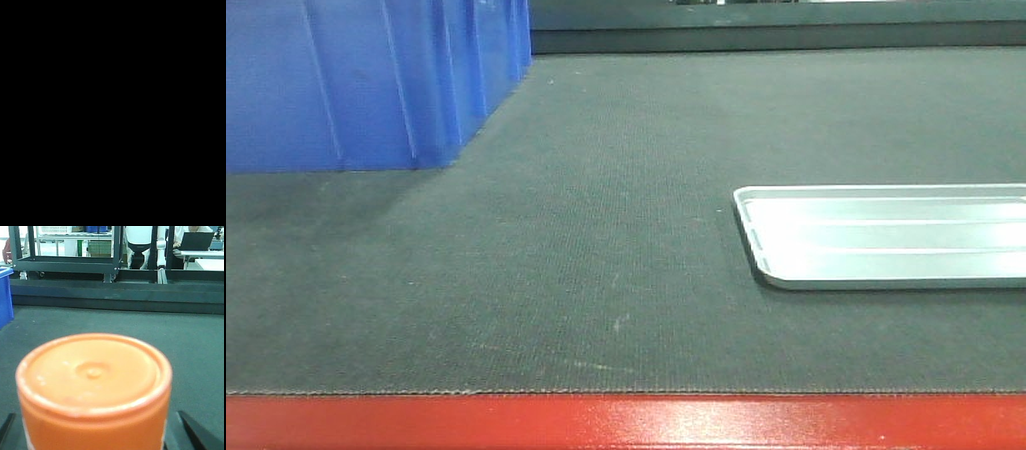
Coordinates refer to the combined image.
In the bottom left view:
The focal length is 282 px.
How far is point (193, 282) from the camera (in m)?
1.789
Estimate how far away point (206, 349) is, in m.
0.751
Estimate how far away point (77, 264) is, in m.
1.781
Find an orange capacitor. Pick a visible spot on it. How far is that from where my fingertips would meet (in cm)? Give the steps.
Where the fingertips would meet: pixel (93, 423), depth ≈ 12.0 cm
Orange capacitor: pixel (93, 398), depth ≈ 7.2 cm
Forward = object depth − fingertip depth = 7.2 − 12.0 = -4.8 cm
Right of the fingertips ≈ 0.0 cm
Down from the fingertips ≈ -1.9 cm
Total distance = √(forward² + right² + down²) = √((-4.8)² + 0.0² + (-1.9)²) = 5.2 cm
